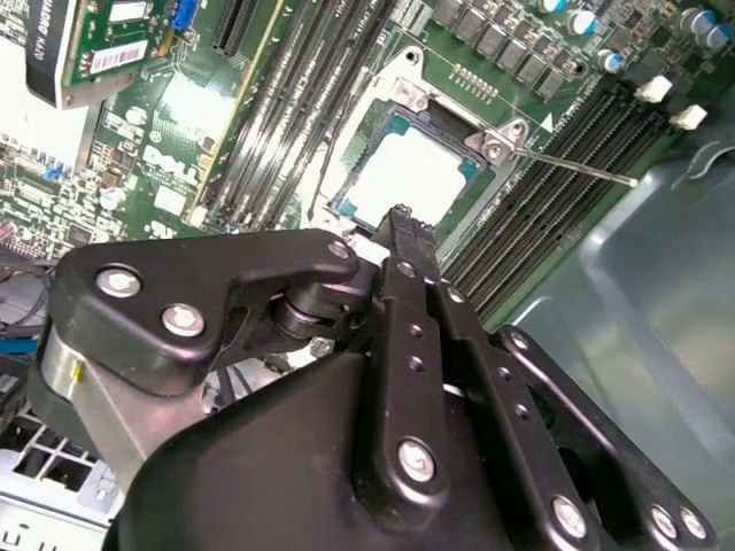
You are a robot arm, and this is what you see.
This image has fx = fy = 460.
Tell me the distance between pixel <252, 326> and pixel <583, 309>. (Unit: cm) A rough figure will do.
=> About 16cm
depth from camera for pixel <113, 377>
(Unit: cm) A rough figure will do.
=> About 7cm
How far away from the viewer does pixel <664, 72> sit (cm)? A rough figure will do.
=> About 18cm
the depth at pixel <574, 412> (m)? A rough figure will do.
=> About 0.10m
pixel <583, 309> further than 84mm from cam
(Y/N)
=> Y
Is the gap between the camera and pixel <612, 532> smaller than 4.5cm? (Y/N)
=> N
